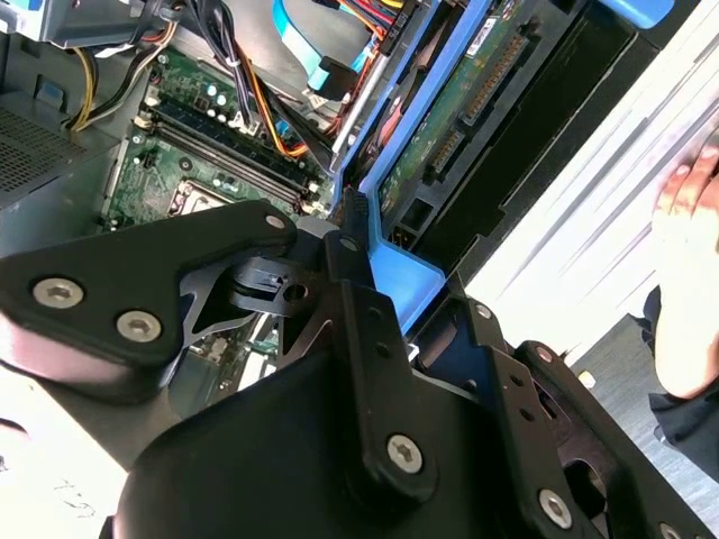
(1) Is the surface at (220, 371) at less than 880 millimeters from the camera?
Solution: yep
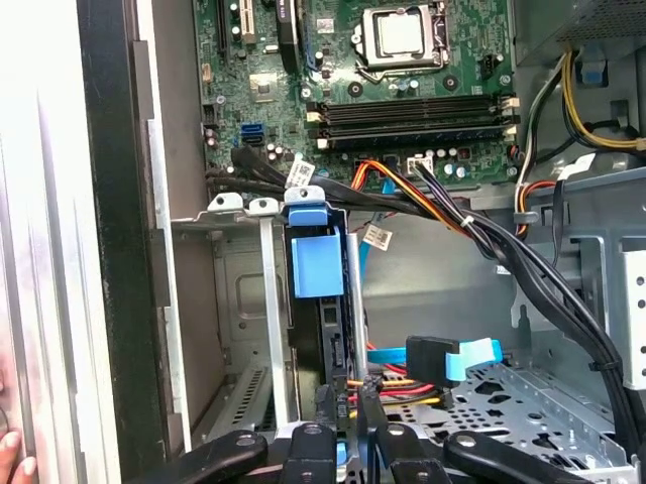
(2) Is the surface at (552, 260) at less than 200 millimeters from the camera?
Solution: nope
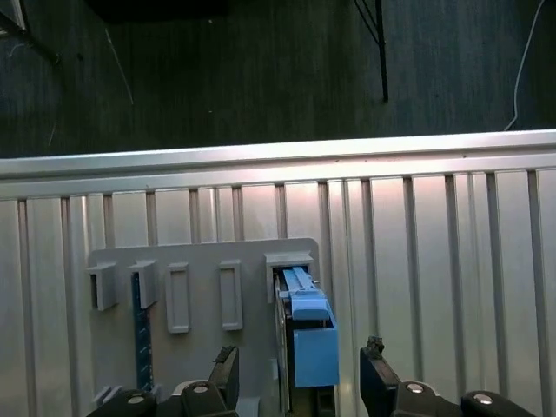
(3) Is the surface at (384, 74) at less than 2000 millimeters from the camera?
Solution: yep
